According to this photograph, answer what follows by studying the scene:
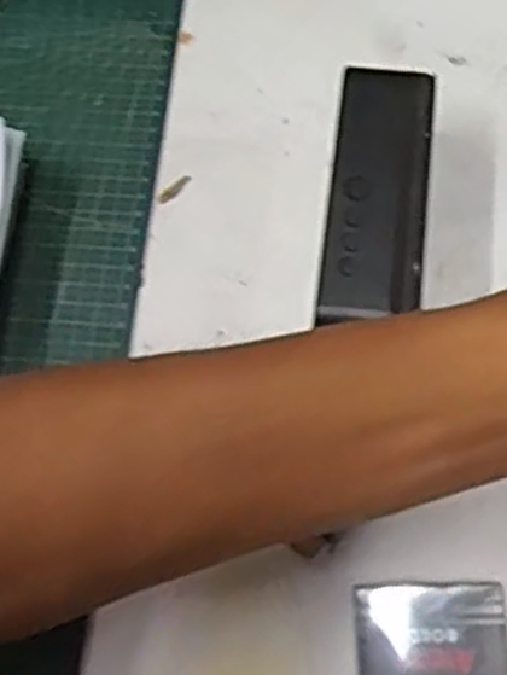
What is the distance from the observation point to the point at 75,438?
0.272 metres

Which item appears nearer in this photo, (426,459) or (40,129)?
(426,459)

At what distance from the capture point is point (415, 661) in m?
0.409

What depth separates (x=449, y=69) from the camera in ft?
1.645

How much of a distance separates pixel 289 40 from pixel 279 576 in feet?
0.915

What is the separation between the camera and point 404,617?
16.34 inches

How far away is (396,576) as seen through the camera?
16.76 inches

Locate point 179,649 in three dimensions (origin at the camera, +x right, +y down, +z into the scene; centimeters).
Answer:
(-3.1, 12.8, 43.3)

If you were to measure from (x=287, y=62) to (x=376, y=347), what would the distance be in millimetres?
288

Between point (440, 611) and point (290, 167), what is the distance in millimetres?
224

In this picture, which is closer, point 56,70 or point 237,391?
point 237,391

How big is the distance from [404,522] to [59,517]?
19.7 centimetres

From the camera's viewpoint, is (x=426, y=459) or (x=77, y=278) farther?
(x=77, y=278)

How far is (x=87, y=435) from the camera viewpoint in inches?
10.70

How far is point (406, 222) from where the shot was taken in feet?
1.338

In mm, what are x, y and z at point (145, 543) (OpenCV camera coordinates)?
(-30, 56, 283)

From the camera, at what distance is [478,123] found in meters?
0.488

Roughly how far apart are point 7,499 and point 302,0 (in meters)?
0.350

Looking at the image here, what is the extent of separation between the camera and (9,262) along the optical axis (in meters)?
0.489

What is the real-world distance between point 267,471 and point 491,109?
0.298 m

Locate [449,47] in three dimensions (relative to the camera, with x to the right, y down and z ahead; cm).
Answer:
(11.0, -16.1, 50.6)
